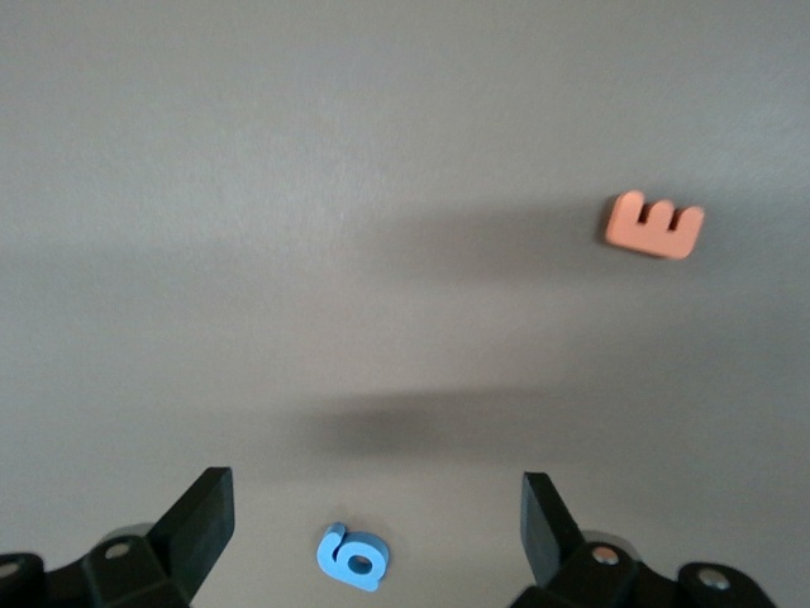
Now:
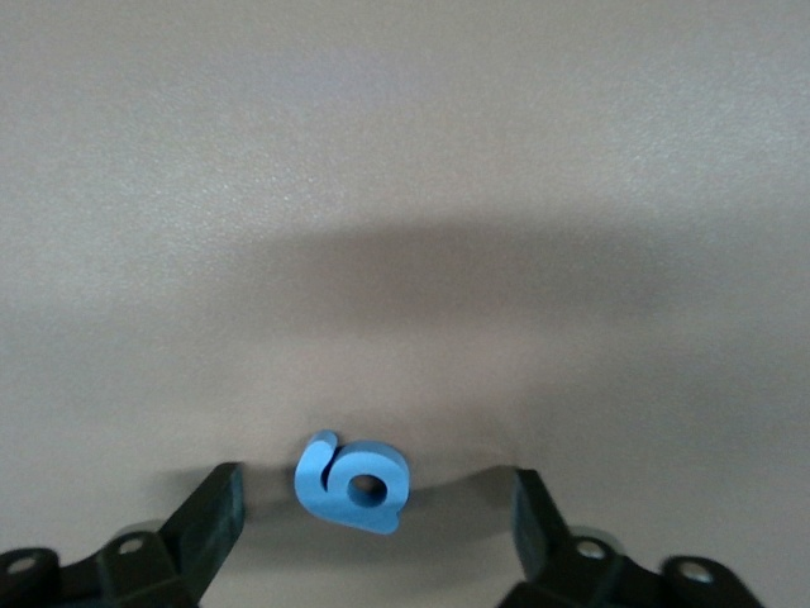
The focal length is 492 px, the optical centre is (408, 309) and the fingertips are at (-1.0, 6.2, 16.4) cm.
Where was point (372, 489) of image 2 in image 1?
[363, 563]
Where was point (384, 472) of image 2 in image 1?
[371, 556]
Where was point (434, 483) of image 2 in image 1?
[403, 568]
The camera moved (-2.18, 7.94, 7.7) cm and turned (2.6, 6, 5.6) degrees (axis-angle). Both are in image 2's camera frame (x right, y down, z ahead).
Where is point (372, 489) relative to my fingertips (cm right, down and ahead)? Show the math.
In image 1: (363, 563)
Lens distortion: small
Corrected for the turn = (363, 563) rotated by (-2.6, -6, -5.6) degrees = (336, 601)
Disparity in y = 601 − 489 = 112 px
Pixels from centre = 601 − 309 = 292 px
Depth = (focal length × move down − pixels from centre × move ahead) / disparity = (492 × 7.94 − 292 × 7.7) / 112 = (3906.48 − 2248.4) / 112 = 1658.08 / 112 = 14.8 cm
Right of the camera = (x − centre x) × depth / focal length = (372 − 408) × 14.8 / 492 = -1.1 cm
Down from the camera = (y − centre y) × depth / focal length = (489 − 309) × 14.8 / 492 = 5.4 cm
Offset = (right, down, depth) − fingertips = (-1.1, 5.4, 14.8) − (-1.0, 6.2, 16.4) = (-0.1, -0.8, -1.6) cm
If I closed now, would that point be between the fingertips? yes
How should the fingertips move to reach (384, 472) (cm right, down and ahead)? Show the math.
In image 1: (371, 556)
Lens distortion: small
Corrected for the turn = (371, 556) rotated by (-2.6, -6, -5.6) degrees = (344, 593)
Disparity in y = 593 − 472 = 121 px
Pixels from centre = 593 − 309 = 284 px
Depth = (focal length × move down − pixels from centre × move ahead) / disparity = (492 × 7.94 − 284 × 7.7) / 121 = (3906.48 − 2186.8) / 121 = 1719.68 / 121 = 14.2 cm
Right of the camera = (x − centre x) × depth / focal length = (384 − 408) × 14.2 / 492 = -0.7 cm
Down from the camera = (y − centre y) × depth / focal length = (472 − 309) × 14.2 / 492 = 4.7 cm
Offset = (right, down, depth) − fingertips = (-0.7, 4.7, 14.2) − (-1.0, 6.2, 16.4) = (0.3, -1.5, -2.2) cm
If I closed now, would that point be between the fingertips? maybe
